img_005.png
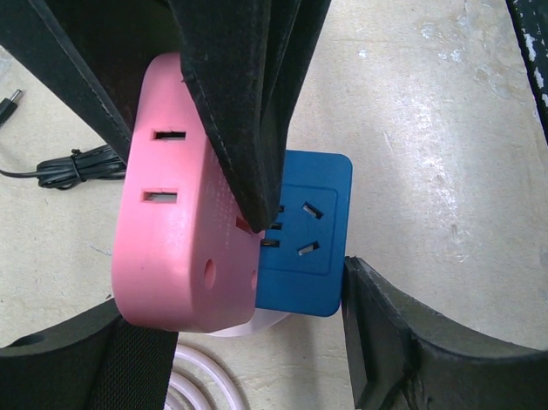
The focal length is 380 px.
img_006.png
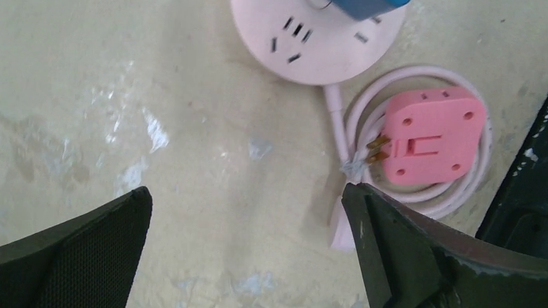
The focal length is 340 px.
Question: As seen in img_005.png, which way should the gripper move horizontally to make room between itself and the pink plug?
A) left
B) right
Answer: B) right

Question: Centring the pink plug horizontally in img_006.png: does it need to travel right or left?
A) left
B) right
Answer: A) left

